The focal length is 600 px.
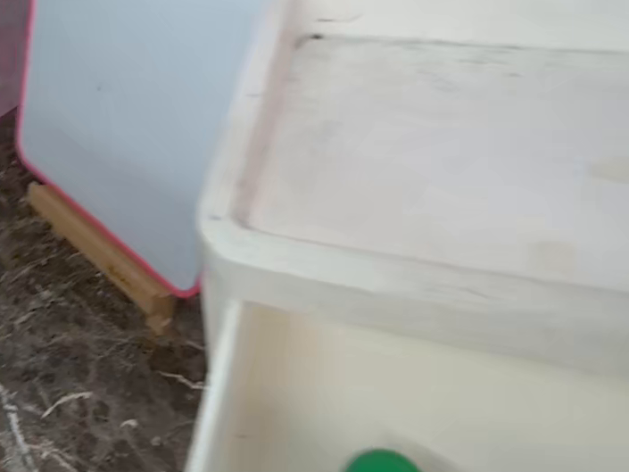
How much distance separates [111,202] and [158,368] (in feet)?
0.460

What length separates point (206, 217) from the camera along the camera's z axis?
233 millimetres

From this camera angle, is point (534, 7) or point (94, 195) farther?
point (94, 195)

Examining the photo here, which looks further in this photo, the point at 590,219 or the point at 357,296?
the point at 590,219

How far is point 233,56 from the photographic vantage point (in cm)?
40.4

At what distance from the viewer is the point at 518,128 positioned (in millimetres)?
301

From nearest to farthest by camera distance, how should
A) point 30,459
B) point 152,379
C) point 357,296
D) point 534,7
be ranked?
point 357,296 → point 534,7 → point 30,459 → point 152,379

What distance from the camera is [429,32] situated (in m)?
0.355

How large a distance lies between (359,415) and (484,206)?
9.9cm

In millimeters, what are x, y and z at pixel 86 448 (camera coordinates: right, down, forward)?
(-172, 149, 424)

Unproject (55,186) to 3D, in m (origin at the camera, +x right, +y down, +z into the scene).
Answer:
(-0.249, -0.045, 0.538)

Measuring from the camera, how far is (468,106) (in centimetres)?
31.0

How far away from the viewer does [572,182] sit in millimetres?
276

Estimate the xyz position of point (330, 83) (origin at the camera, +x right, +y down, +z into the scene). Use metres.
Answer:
(0.005, -0.074, 0.322)

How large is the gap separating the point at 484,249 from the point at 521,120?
0.086m

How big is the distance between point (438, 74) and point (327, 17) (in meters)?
0.069

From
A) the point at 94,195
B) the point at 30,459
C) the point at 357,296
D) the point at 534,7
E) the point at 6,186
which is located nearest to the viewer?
the point at 357,296

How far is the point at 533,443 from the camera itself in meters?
0.281

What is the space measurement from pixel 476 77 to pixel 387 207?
0.107 metres

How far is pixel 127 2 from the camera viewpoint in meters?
0.447

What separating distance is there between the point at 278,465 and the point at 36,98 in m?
0.430

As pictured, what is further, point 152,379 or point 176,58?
point 152,379

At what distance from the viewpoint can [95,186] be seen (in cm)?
50.8
